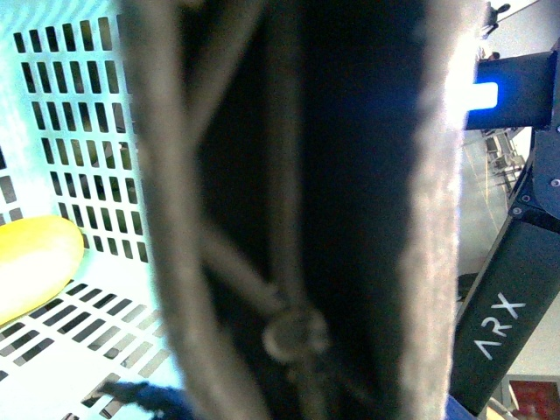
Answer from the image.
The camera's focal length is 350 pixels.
Along the camera's viewing axis, the point at (530, 118) is 23.5 cm out.
The point at (73, 337) has a depth from the camera of 24.7 cm.
The camera sees the point at (112, 311) at a depth of 26.8 cm.
